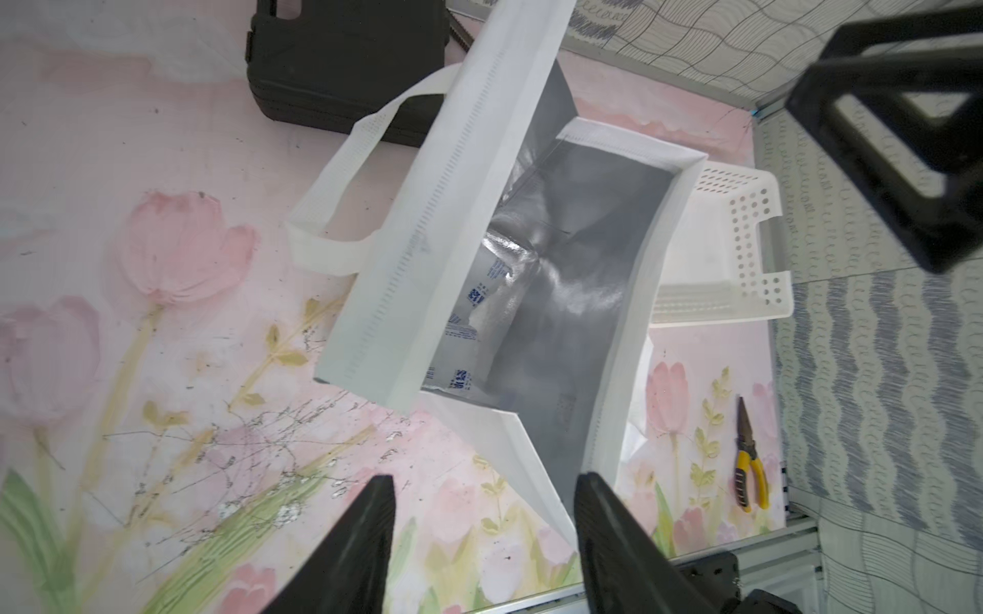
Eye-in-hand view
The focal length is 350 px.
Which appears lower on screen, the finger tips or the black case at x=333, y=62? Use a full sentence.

The finger tips are lower in the frame.

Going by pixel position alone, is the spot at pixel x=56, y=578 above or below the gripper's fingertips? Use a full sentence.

The spot at pixel x=56, y=578 appears below the gripper's fingertips in the photo.

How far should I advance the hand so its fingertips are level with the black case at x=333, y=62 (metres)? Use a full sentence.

The along-axis distance from the fingertips to the black case at x=333, y=62 works out to 0.341 m.

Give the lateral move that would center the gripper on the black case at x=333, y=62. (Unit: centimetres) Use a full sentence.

Lining my fingers up with the black case at x=333, y=62 takes a sideways move of 15.0 cm left.

